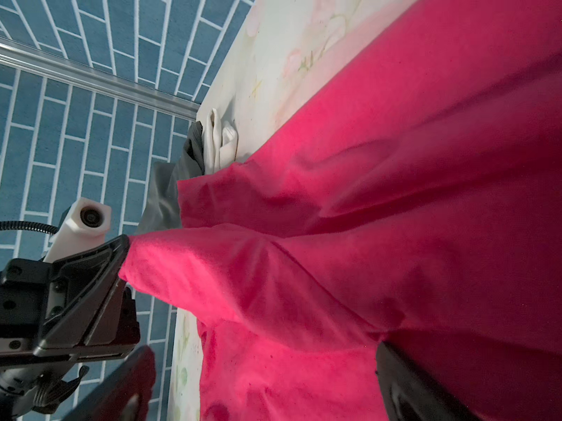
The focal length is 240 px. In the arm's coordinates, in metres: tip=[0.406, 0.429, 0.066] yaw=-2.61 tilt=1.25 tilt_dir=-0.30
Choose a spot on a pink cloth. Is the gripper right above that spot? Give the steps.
Pink cloth: at (402, 224)
Where the gripper would land: (329, 345)
Gap right in the picture ≈ 0.042 m
Gap up in the picture ≈ 0.045 m
Picture right, in the arm's axes = (cos(yaw), sin(yaw)) = (cos(-2.61), sin(-2.61)) = (-0.862, -0.507)
Picture up, in the arm's axes = (-sin(yaw), cos(yaw)) = (0.507, -0.862)
Move = gap right × picture right + gap up × picture up = 0.042 × (-0.862, -0.507) + 0.045 × (0.507, -0.862) = (-0.013, -0.060) m
New position = tip + move = (0.406, 0.429) + (-0.013, -0.060) = (0.393, 0.369) m
Distance to move = √((-0.013)² + (-0.060)²) = 0.061 m
Lined up (within 0.02 m)? 0.061 ≥ 0.02, so no
